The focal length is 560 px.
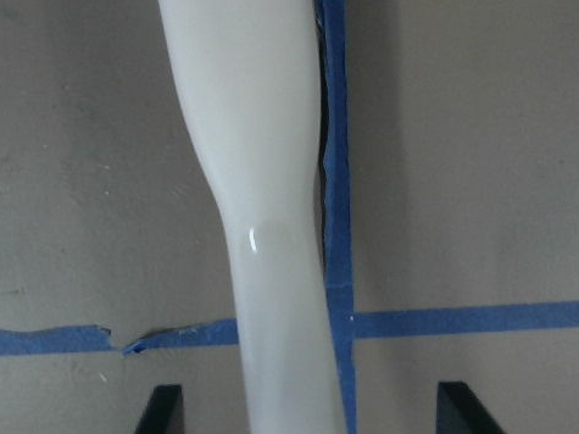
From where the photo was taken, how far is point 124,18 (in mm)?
187

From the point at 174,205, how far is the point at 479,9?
0.409ft

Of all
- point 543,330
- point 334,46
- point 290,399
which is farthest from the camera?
point 543,330

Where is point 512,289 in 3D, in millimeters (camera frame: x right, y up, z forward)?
(81, -26, 209)

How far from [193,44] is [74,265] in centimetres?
10.1

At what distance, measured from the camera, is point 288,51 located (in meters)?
0.142

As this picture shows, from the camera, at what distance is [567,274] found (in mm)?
209

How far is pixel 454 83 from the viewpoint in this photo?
0.641 feet

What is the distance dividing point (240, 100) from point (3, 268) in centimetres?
11.8

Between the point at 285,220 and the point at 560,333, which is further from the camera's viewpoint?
the point at 560,333

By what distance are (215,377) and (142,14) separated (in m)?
0.132

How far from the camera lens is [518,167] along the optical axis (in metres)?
0.202

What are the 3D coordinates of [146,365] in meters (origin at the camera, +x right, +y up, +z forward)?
(-0.052, -0.054, 0.207)

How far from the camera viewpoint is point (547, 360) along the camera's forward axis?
0.703 feet

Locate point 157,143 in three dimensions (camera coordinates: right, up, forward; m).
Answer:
(-0.046, 0.026, 0.194)

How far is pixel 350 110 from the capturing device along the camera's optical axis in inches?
7.68

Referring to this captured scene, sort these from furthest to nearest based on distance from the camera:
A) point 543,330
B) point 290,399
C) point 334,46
1. point 543,330
2. point 334,46
3. point 290,399

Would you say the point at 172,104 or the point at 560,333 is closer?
the point at 172,104

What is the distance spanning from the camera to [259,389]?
0.472ft

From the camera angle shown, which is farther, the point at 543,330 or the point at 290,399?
the point at 543,330

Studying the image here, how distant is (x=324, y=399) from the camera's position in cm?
14.3

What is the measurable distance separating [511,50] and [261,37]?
10.1 centimetres

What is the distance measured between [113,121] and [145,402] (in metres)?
0.104
